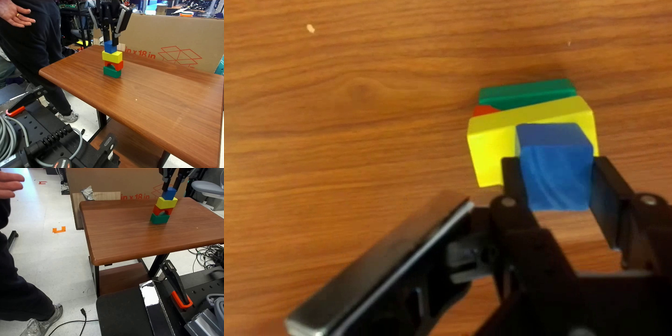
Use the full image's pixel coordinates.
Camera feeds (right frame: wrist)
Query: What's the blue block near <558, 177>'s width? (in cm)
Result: Around 2.8 cm across.
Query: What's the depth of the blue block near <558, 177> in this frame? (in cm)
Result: Somewhere near 15.9 cm.
